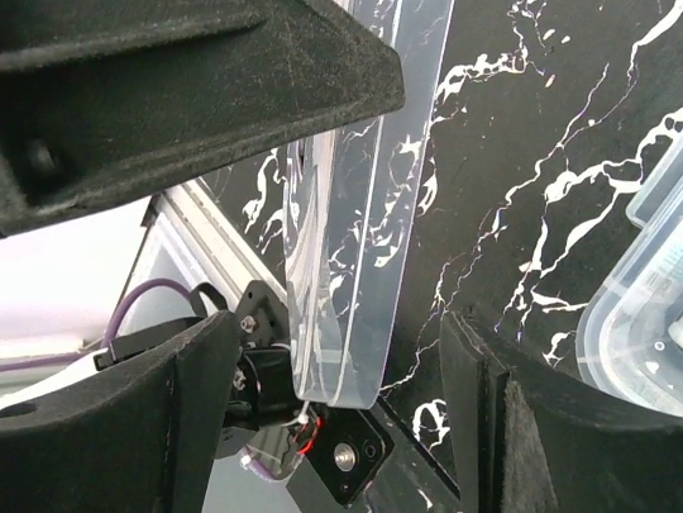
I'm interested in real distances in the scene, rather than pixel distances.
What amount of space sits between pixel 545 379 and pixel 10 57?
0.100m

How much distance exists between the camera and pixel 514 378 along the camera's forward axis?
0.288ft

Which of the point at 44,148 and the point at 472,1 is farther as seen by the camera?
the point at 472,1

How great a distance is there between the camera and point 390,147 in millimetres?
123

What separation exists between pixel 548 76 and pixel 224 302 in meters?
0.305

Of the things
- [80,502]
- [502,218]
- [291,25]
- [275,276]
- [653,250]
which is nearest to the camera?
[80,502]

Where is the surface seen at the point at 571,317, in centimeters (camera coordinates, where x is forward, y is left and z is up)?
(26.7, -12.7, -3.3)

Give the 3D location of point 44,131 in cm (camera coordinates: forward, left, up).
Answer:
(8.3, 4.8, 2.0)

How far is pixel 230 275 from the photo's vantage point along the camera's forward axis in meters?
0.490

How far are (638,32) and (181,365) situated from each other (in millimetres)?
280

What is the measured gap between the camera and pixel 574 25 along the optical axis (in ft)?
0.909

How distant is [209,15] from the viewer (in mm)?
90

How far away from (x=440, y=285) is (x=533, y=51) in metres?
0.154

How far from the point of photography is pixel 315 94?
0.103 meters

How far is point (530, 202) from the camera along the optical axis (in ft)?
0.943

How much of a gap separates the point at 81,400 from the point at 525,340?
0.253 m

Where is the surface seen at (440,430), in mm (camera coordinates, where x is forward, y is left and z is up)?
(318, -64, -112)

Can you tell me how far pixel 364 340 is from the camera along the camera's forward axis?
0.149m

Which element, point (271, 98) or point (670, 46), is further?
point (670, 46)

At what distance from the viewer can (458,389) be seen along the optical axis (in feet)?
0.390

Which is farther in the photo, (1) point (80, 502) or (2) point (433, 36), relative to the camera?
(2) point (433, 36)

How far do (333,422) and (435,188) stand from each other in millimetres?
191

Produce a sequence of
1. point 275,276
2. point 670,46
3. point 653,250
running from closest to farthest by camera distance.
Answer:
point 653,250
point 670,46
point 275,276
